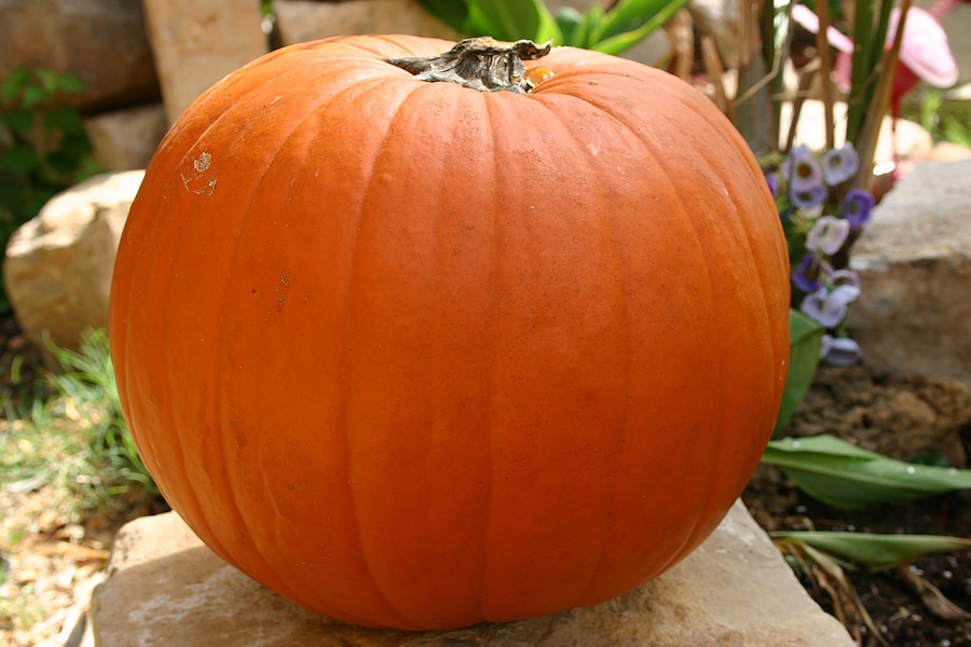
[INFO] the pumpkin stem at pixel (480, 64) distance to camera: 70.6 cm
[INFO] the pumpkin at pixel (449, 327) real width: 31.0 cm
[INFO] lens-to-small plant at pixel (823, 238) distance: 101.7 cm
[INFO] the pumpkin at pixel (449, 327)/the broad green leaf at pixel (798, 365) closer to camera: the pumpkin
